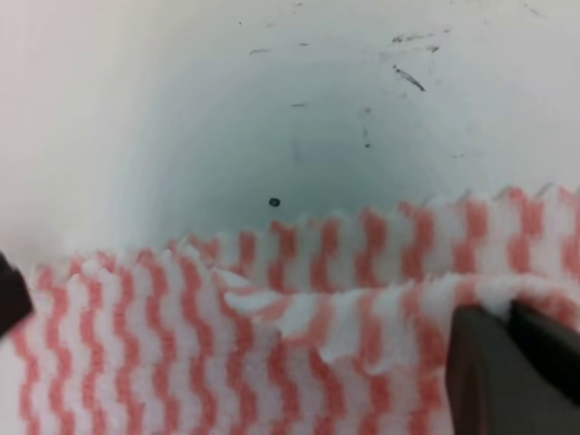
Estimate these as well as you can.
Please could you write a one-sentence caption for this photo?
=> A folded cloth lies on a scuffed, pale surface, with dark gripper parts at the edges of the view.
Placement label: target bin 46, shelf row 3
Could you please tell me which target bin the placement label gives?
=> Bin 46
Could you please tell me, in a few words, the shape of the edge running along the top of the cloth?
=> Wavy, slightly scalloped
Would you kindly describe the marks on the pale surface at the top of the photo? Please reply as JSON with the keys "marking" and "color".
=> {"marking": "scattered scuffs and small specks", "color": "dark"}
How far back from the lens is the towel at (227, 335)? Report lengths in meters. A rough figure will do.
=> 0.16 meters
Would the spot at pixel (417, 143) be more than 0.4 meters from the camera in this shot?
=> no
Of the spot at pixel (425, 147) and the spot at pixel (554, 204), which one is farther from the camera?
=> the spot at pixel (425, 147)
How far off is the spot at pixel (173, 164) from whoever took this picture? Report lengths in meters. A rough figure will do.
=> 0.20 meters
